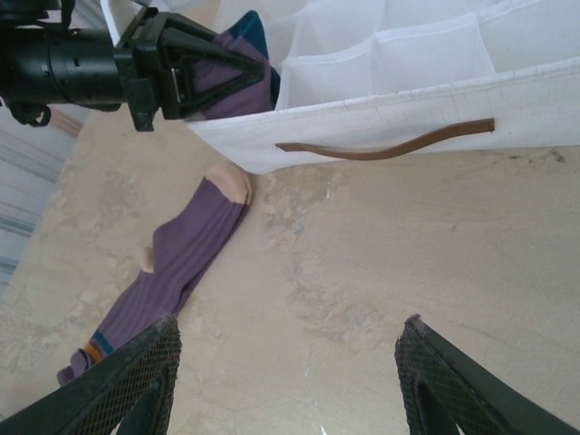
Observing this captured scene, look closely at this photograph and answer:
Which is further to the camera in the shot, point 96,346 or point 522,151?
point 96,346

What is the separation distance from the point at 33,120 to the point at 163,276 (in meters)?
0.193

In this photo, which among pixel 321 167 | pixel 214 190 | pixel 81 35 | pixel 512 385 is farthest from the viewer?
pixel 214 190

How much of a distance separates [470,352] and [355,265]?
106 millimetres

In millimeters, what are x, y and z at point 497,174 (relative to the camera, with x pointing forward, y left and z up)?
(275, -163, 32)

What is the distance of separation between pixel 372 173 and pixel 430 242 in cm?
8.5

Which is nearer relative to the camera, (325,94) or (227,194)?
(325,94)

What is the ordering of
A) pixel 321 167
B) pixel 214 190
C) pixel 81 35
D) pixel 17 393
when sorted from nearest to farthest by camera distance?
pixel 81 35 → pixel 321 167 → pixel 214 190 → pixel 17 393

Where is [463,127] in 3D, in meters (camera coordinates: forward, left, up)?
(0.238, -0.118, 0.059)

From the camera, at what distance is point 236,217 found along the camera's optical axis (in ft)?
1.242

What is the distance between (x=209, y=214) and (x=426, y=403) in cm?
34.0

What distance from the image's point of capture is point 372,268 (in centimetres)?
29.8

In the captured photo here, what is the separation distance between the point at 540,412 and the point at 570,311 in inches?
8.58

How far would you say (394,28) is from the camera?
0.904ft

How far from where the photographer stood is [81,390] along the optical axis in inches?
2.43

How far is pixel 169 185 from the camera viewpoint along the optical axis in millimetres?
480

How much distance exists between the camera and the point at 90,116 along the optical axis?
2.261ft

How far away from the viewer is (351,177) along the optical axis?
0.341 m

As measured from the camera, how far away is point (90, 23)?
2.415ft

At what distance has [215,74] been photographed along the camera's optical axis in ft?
0.943

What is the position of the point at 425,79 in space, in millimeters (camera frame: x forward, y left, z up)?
(277, -108, 106)

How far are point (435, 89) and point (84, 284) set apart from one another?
50.0 centimetres

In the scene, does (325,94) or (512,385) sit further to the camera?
(325,94)
